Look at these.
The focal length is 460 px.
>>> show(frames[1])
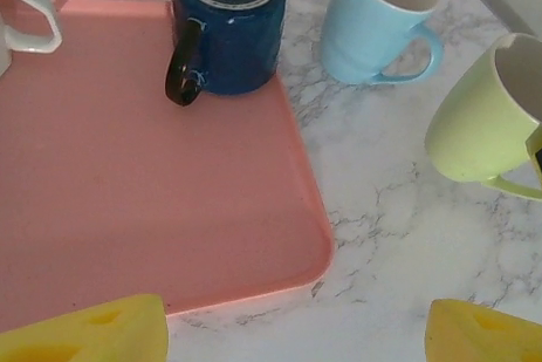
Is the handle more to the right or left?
Left
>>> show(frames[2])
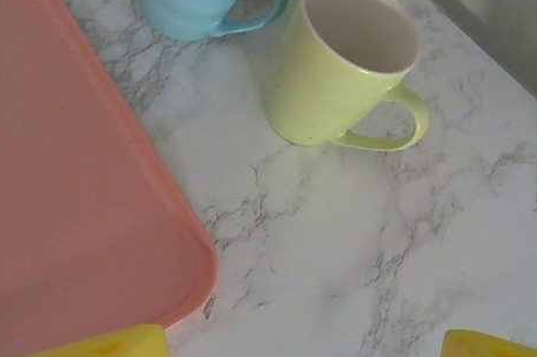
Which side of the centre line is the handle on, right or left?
Right
